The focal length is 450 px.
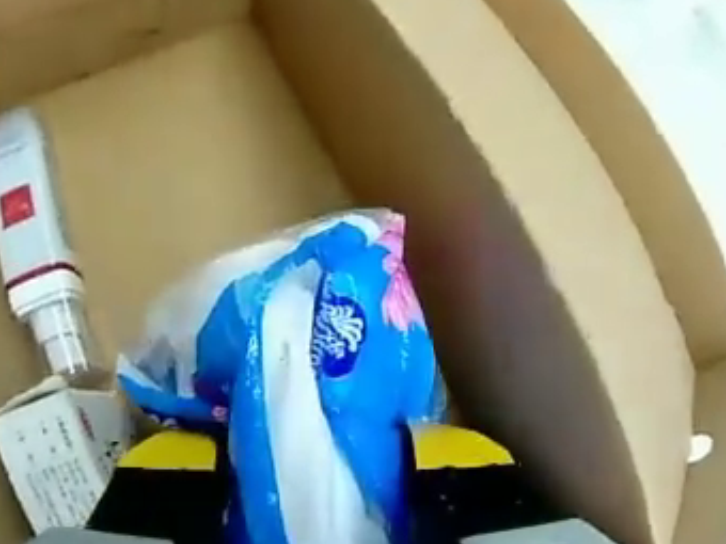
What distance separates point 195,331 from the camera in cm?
9.1

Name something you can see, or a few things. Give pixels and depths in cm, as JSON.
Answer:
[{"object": "red label", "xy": [18, 208], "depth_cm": 13.1}, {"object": "small white carton", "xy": [69, 440], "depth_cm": 9.0}, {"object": "box floor", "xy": [165, 152], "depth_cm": 17.9}]

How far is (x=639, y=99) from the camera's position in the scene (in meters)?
0.19

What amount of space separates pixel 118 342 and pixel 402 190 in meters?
0.12

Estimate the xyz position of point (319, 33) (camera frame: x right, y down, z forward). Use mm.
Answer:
(-15, -90, 152)

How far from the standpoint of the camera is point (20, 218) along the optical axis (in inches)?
5.13

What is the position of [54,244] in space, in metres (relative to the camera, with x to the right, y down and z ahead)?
(-0.110, -0.008, 0.134)

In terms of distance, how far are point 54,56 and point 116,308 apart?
122 millimetres

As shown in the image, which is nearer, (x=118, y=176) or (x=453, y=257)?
(x=453, y=257)

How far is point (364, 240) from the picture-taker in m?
0.10

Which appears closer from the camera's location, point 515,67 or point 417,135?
point 417,135

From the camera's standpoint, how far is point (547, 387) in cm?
11.6

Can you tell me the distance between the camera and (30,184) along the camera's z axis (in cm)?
13.5

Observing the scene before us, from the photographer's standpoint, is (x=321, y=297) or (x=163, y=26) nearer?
(x=321, y=297)

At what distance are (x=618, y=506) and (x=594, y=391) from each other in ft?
0.13

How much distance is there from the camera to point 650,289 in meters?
0.18

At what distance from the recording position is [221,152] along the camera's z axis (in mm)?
185
